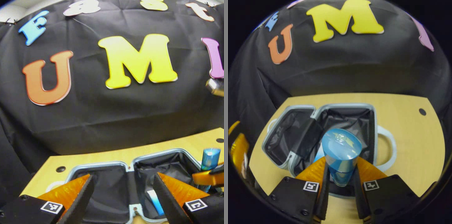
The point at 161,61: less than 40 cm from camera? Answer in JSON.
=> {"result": false}
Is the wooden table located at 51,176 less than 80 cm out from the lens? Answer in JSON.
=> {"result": true}
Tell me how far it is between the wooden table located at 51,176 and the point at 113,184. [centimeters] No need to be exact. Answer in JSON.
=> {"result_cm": 29}
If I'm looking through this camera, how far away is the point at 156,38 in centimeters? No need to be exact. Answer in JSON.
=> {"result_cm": 47}
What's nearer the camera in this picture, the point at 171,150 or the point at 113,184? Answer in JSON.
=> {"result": "point at 113,184"}
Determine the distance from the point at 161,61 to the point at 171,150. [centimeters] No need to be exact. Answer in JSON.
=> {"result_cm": 43}
